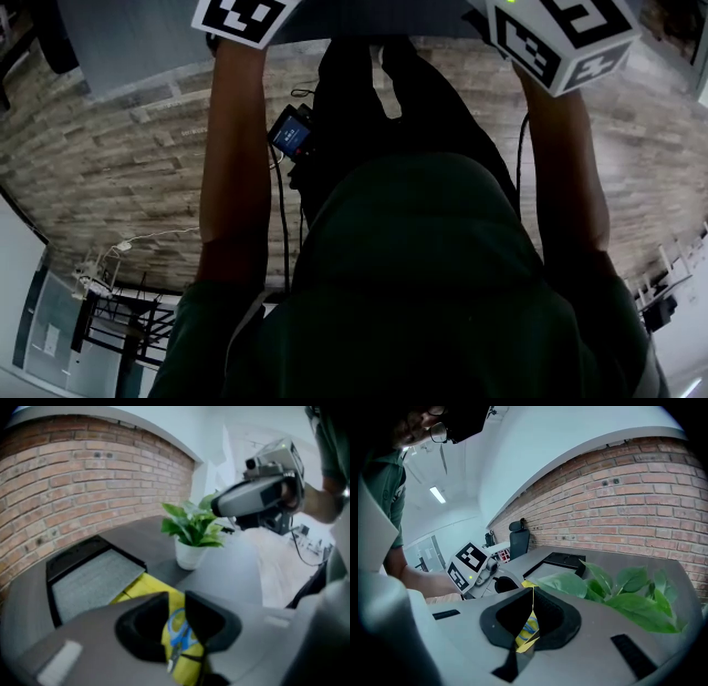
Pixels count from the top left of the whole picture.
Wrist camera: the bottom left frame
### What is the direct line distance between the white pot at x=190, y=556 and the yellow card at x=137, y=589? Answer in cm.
16.0 cm.

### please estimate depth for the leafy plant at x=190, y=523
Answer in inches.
7.9 in.

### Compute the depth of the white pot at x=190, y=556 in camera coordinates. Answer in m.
0.245 m.

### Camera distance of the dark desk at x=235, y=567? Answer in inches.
12.1 in.

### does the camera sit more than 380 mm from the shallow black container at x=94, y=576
Nope.

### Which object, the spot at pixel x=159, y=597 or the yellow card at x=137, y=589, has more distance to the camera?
The yellow card at x=137, y=589.

